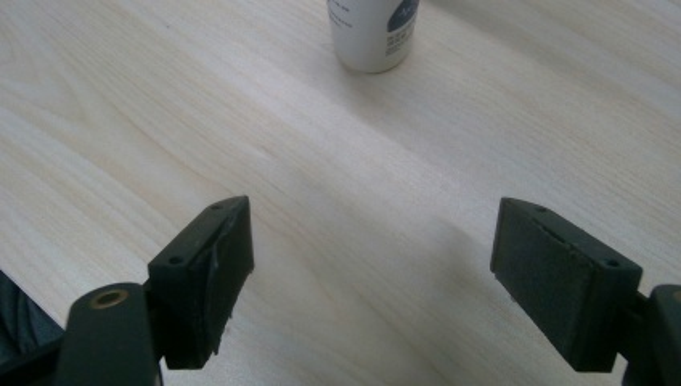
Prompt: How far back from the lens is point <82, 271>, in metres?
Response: around 0.128 metres

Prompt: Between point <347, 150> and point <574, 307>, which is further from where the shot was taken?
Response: point <347, 150>

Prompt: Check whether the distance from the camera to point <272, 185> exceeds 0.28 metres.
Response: no

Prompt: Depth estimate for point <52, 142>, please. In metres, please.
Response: around 0.139 metres

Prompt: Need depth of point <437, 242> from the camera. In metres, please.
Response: around 0.121 metres

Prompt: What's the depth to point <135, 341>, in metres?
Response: around 0.052 metres

